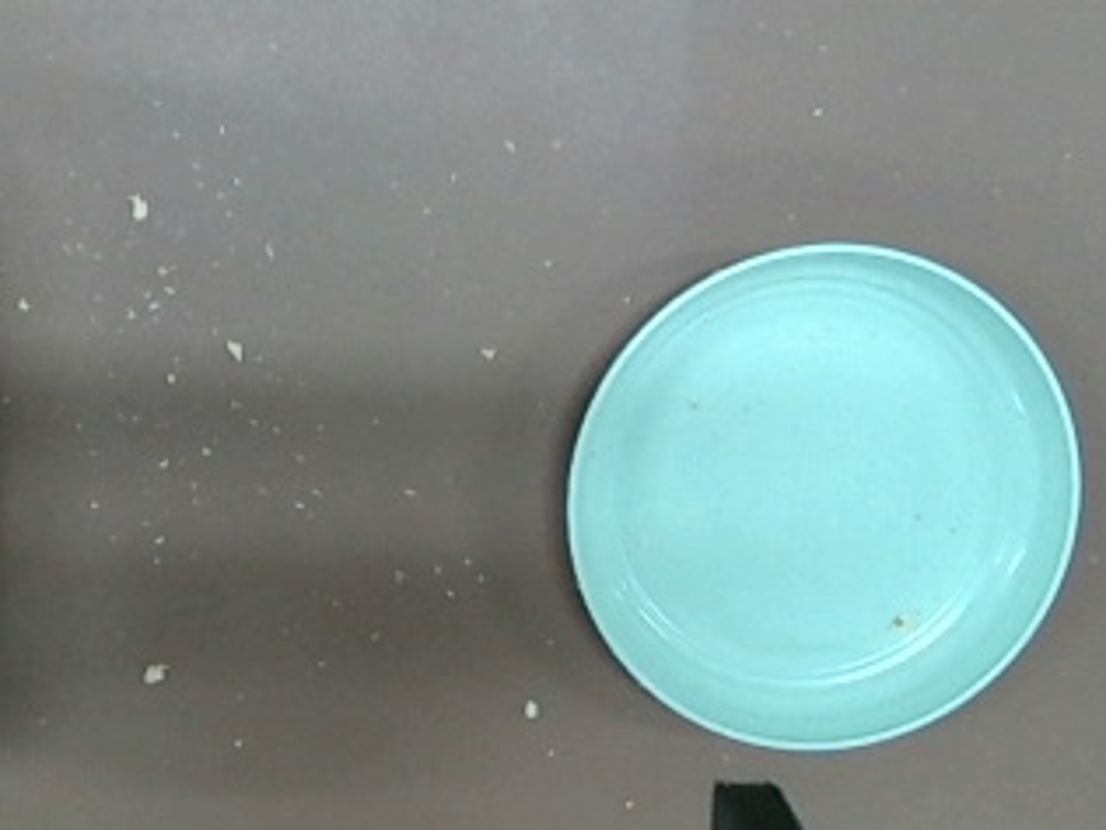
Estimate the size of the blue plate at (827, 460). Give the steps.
Real span: about 19.9 cm
Edge pixels: (572, 497), (1076, 497)
Span in the image = 1076 - 572 = 504 px
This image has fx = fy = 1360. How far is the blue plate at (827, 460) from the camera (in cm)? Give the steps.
Distance = focal length * real span / span in the image = 1360 * 19.9 / 504 = 53.7 cm
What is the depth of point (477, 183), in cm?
52.3
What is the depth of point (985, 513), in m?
0.539
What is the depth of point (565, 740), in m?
0.549
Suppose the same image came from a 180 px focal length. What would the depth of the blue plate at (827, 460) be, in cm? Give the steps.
Distance = focal length * real span / span in the image = 180 * 19.9 / 504 = 7.1 cm
